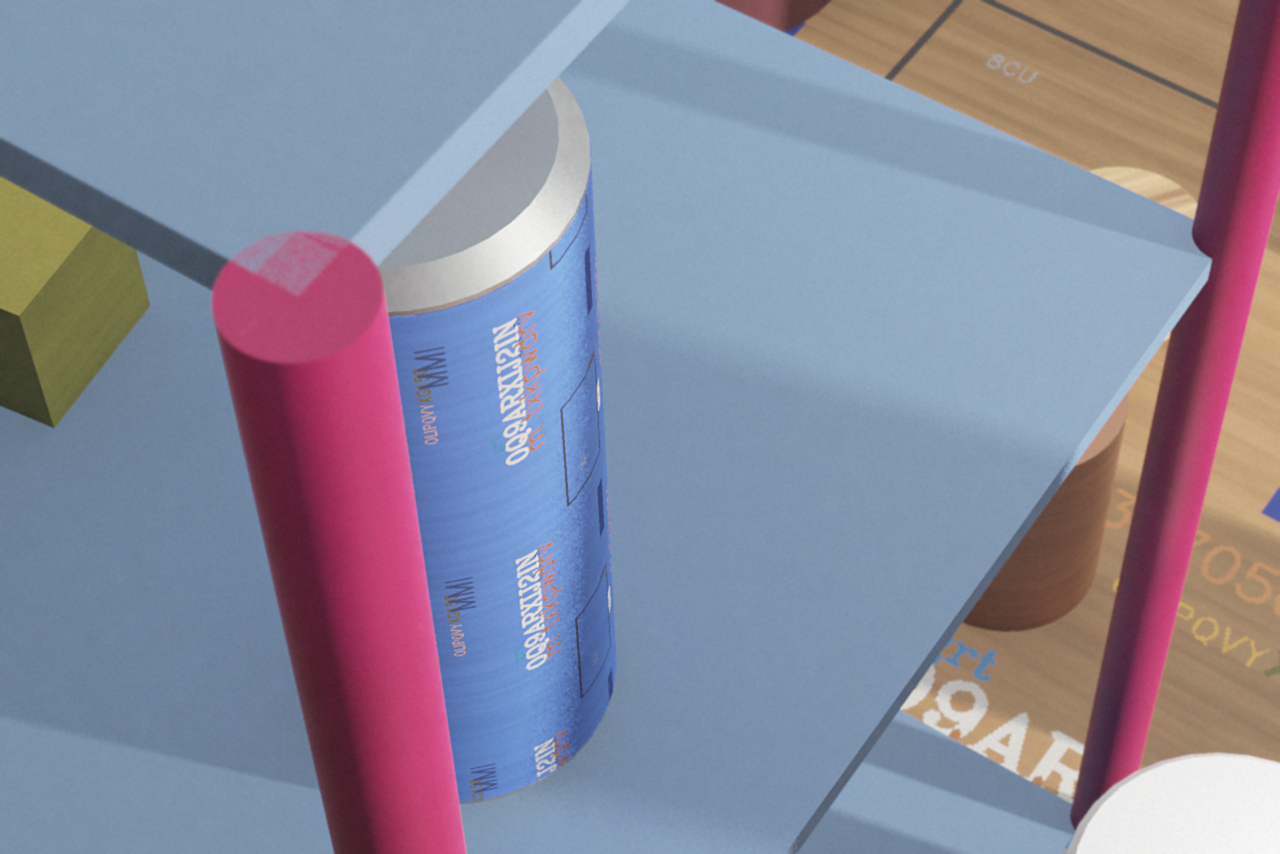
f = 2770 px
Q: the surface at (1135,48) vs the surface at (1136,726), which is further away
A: the surface at (1135,48)
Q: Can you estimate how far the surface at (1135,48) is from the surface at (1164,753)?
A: about 0.259 m
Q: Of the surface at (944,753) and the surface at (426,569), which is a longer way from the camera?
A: the surface at (944,753)
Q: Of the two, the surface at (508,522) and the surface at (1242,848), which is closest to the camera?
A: the surface at (508,522)
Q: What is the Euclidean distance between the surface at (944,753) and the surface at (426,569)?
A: about 0.347 m
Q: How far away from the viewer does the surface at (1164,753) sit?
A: about 0.727 m
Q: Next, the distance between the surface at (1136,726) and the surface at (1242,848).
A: about 0.067 m
